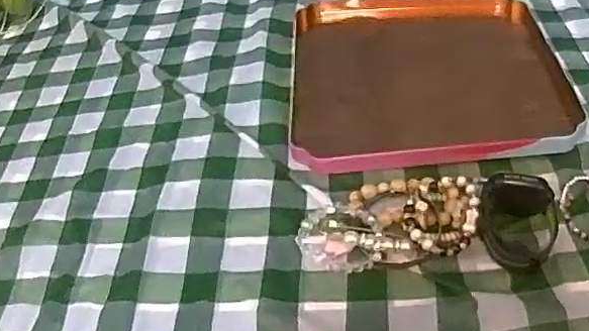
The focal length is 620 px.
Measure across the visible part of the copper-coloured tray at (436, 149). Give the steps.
True size ≈ 25.9 cm
Edge pixels: (294, 91), (560, 65)
Size in pixels = sqrt((560 - 294)^2 + (91 - 65)^2) = 267 px
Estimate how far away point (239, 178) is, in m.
0.494
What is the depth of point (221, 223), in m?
0.462
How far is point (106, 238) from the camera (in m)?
0.462
